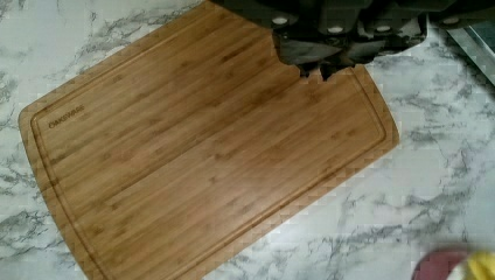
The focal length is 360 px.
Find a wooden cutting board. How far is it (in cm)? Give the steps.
Pixel: (188, 144)
Opposite edges: (144, 37), (263, 234)
Size in the image = sqrt((263 - 144)**2 + (234 - 37)**2) = 230 px
Physical size ~ 29.4 cm
Depth = focal length * physical size / size in the image = 360 * 29.4 / 230 = 46.0 cm
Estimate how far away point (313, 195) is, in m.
0.44
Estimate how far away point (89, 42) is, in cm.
49.2
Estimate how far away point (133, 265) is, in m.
0.42
